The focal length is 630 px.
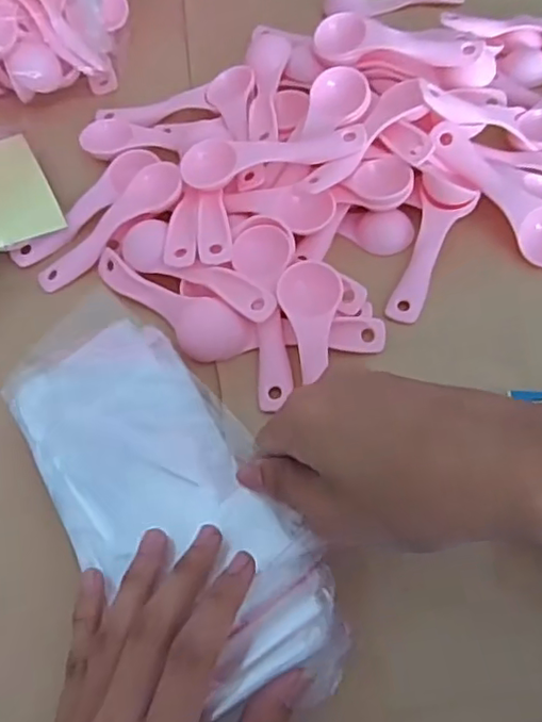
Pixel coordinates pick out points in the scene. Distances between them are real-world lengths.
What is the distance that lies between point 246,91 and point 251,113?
2.8cm

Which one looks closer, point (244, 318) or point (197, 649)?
point (197, 649)

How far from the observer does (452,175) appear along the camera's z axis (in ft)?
1.28

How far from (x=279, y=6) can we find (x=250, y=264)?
0.886 ft

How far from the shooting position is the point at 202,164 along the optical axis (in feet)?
1.29

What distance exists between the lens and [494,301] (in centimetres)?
36.7

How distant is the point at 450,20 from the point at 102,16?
259 mm

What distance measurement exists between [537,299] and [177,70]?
0.31 meters

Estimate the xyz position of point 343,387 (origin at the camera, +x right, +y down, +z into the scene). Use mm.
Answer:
(29, 10, 246)

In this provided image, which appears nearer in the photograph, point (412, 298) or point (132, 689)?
point (132, 689)

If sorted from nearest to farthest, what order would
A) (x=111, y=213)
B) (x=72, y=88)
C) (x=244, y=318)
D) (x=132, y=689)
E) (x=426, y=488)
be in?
(x=426, y=488)
(x=132, y=689)
(x=244, y=318)
(x=111, y=213)
(x=72, y=88)

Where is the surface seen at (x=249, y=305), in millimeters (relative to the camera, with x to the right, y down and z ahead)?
(-12, -31, 359)

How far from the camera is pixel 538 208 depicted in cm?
37.4

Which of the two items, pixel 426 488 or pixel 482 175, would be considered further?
pixel 482 175

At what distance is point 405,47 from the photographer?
42.6 cm

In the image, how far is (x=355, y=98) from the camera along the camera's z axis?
400 millimetres

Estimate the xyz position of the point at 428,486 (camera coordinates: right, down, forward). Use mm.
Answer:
(53, 42, 211)

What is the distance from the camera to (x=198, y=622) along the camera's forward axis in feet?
0.79

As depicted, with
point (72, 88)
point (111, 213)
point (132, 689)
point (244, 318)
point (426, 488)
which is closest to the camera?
point (426, 488)

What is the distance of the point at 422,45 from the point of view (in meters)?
0.42

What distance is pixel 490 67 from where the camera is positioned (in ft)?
1.38

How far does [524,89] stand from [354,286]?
0.662ft

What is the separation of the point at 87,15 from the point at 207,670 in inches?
17.23
